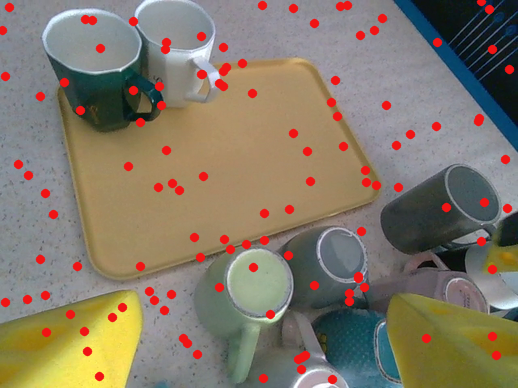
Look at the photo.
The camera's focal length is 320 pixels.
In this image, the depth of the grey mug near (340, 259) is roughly 28.0 centimetres.
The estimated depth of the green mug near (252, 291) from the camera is 24.6 centimetres.
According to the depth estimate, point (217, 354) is 31.1 centimetres from the camera.
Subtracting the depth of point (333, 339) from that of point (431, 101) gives 29.1 centimetres.
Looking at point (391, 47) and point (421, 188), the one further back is point (391, 47).
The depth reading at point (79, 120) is 37.5 centimetres.
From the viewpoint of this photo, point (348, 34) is 61.0 centimetres away.
